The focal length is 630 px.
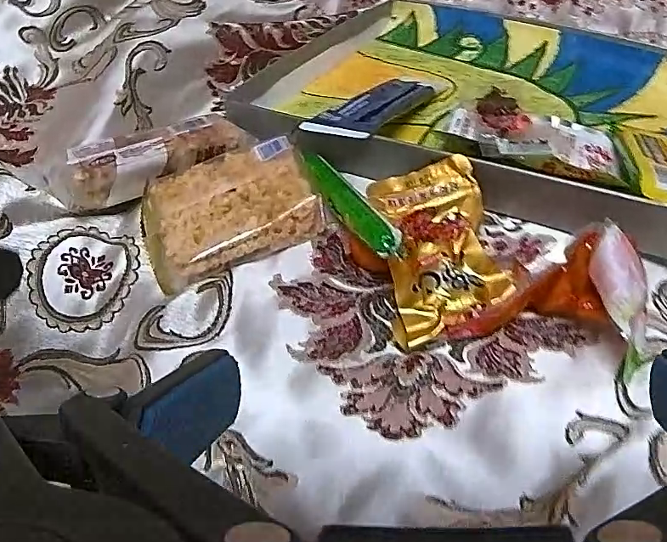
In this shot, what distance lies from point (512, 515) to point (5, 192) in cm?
32.2

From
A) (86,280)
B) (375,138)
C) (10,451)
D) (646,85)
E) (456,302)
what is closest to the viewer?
(10,451)

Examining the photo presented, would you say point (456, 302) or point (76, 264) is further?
point (76, 264)

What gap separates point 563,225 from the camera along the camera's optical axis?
0.341m

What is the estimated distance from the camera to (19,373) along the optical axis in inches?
11.14

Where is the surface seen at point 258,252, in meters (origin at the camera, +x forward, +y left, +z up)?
(0.360, 0.043, 0.010)

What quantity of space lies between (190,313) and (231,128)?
0.148 metres

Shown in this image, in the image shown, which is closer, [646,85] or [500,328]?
[500,328]

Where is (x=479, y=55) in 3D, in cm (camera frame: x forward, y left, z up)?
(53.4, -12.8, 19.2)

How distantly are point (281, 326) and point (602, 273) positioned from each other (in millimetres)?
162

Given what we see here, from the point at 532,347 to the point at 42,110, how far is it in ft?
1.315

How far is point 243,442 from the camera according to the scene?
0.255m

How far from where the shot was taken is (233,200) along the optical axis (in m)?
0.367

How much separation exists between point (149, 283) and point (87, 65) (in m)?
0.278

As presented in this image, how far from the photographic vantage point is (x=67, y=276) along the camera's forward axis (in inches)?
13.20

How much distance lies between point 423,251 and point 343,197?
5.4 cm

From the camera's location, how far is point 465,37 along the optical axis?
1.802 feet

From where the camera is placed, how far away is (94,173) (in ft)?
1.194

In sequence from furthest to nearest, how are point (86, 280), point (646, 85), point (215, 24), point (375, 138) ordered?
point (215, 24), point (646, 85), point (375, 138), point (86, 280)

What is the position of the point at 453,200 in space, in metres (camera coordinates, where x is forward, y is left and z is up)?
(0.347, -0.066, 0.039)

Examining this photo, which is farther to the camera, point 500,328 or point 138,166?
point 138,166

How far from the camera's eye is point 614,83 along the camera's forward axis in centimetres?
47.6

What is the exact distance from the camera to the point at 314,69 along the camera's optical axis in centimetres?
52.2
